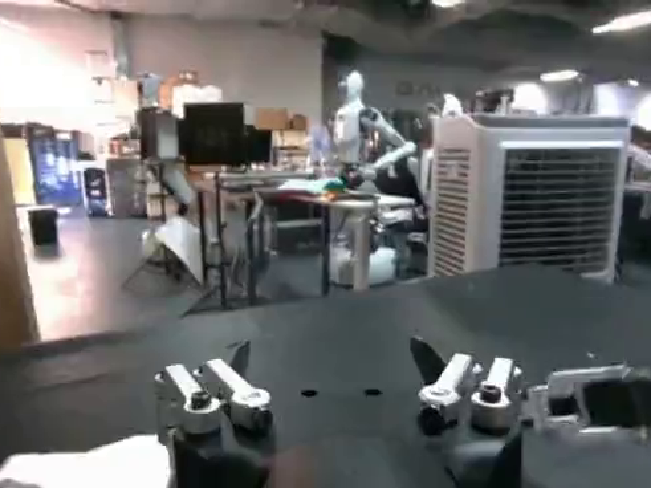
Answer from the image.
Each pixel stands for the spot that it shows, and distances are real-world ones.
How far do you reckon the spot at pixel (479,80) is from the spot at pixel (272,230)?
3.94 m

How far do you reckon the spot at pixel (470,267) is from the spot at pixel (484,360)?
1.10 m

How far do you reckon the spot at pixel (337,35) is from the spot at pixel (472,141)?
5.44 m

Of the two, the spot at pixel (484,360) and the spot at pixel (472,141), which is closest to the camera?
The spot at pixel (484,360)

distance from camera to the spot at pixel (272,230)?
4.42 m

